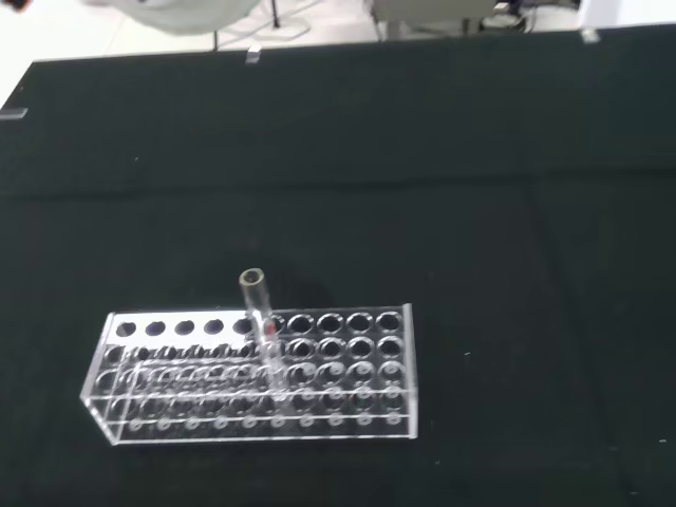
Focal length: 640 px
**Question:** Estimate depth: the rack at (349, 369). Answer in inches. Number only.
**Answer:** 20.2

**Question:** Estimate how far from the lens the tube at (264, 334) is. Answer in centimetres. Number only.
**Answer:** 47.9

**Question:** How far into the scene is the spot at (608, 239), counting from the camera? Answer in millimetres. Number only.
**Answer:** 656

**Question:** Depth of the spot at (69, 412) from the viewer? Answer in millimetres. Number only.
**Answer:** 552

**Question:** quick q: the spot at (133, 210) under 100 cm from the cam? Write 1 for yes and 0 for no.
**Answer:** 1

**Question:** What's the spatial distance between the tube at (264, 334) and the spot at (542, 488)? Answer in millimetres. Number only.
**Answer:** 235

